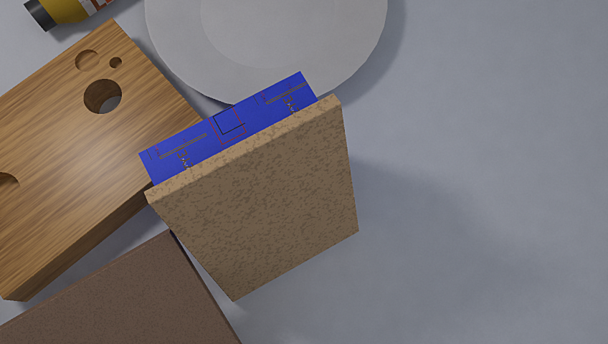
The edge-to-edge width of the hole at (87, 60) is 2.2 cm.
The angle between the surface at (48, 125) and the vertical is 90 deg.
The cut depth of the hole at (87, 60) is 0.5 cm.
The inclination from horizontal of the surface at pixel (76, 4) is 63 deg.
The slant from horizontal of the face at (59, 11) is 63 deg.
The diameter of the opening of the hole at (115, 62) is 1.1 cm.
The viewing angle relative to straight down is 17 deg.
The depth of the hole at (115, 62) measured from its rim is 0.8 cm.
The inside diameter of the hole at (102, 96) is 3.4 cm.
